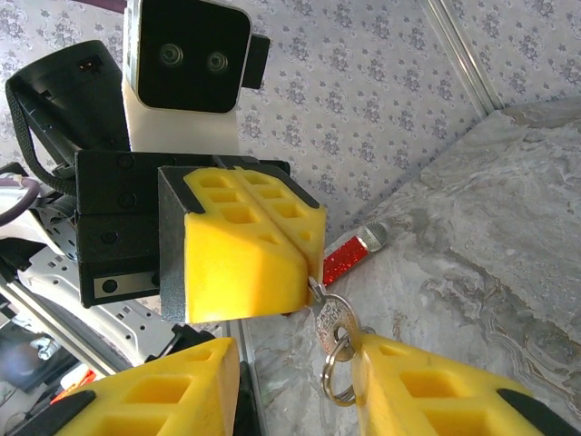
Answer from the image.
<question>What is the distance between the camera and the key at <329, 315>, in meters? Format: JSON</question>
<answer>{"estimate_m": 0.090}</answer>
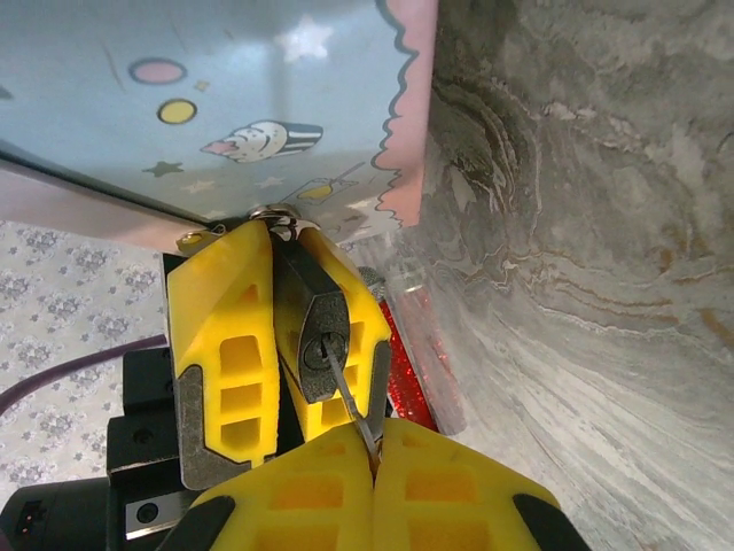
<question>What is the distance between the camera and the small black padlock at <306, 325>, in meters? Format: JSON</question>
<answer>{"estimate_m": 0.103}</answer>
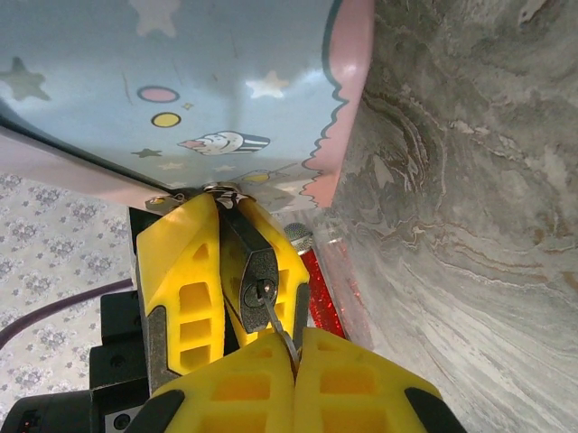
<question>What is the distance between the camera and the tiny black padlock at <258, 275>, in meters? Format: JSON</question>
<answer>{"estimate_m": 0.110}</answer>
